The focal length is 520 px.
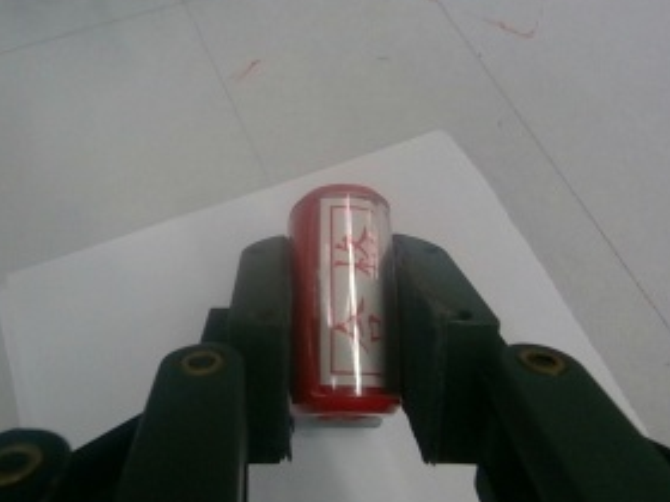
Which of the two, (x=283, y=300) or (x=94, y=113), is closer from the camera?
(x=283, y=300)

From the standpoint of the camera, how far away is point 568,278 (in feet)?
0.540

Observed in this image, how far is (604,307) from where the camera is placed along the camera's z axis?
162mm

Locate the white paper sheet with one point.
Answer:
[147,311]

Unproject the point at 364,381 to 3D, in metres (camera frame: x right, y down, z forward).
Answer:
(0.005, 0.022, 0.088)

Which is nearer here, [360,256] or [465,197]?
[360,256]

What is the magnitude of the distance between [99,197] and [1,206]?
0.098 feet

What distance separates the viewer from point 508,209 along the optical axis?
17.2 centimetres

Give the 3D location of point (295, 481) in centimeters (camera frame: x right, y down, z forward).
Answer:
(-1.0, 5.8, 13.1)

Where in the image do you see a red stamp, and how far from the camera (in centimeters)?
(343, 297), 9.2 centimeters

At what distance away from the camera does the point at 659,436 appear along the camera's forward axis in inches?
5.85

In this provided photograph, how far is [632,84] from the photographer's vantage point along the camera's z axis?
0.198 metres

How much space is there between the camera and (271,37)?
0.625 ft

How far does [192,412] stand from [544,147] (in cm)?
16.1

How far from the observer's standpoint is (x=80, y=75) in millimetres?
175

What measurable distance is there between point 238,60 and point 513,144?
0.101 metres

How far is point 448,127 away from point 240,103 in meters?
0.072

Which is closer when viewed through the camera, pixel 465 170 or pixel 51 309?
pixel 51 309

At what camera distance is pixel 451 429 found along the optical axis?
0.077 m
